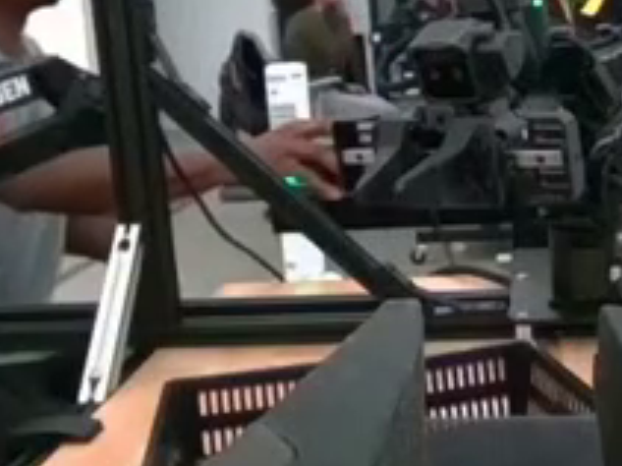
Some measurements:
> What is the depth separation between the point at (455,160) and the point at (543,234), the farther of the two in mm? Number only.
286
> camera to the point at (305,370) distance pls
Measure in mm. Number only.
632
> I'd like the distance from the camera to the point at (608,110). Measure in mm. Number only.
708
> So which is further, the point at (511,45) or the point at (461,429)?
point at (511,45)
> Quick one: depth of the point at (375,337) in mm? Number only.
95
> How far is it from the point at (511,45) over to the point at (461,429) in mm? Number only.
299
